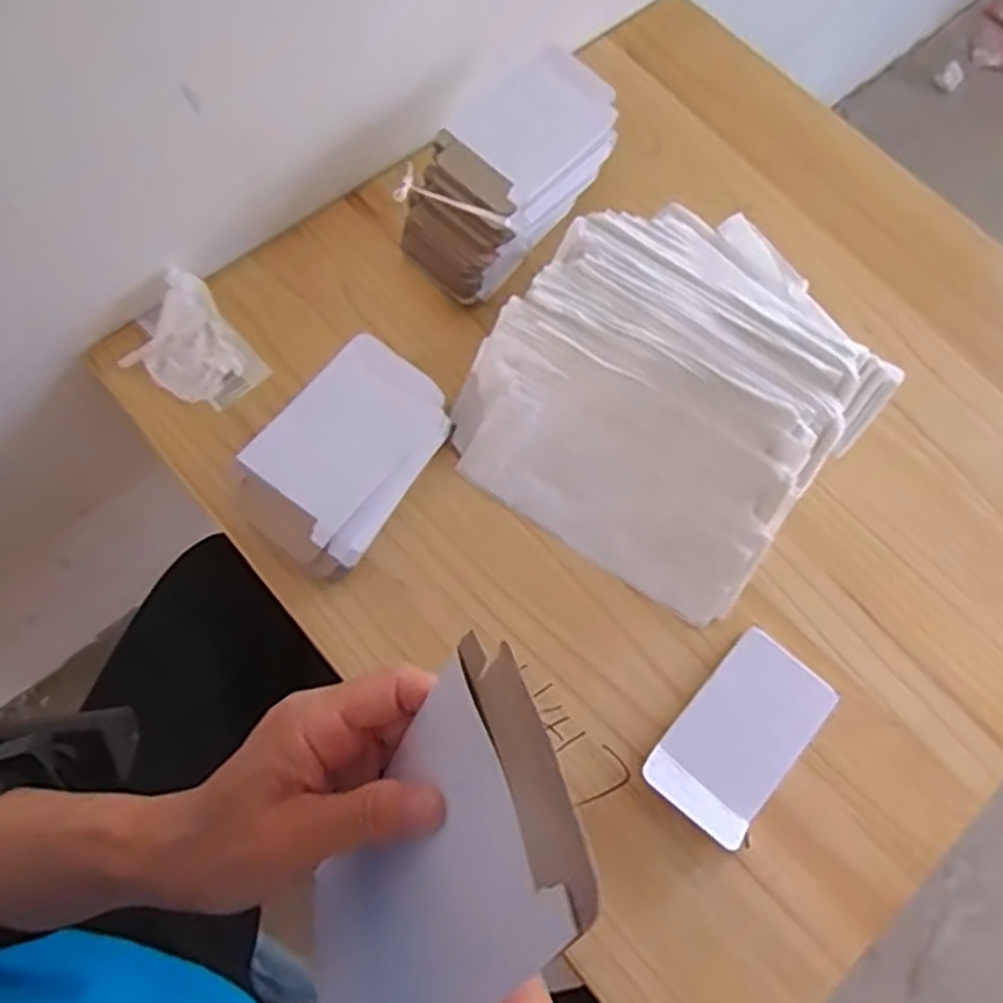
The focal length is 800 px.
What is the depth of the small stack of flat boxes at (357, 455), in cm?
66.6
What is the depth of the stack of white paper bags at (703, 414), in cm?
69.7
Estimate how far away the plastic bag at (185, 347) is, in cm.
73.3
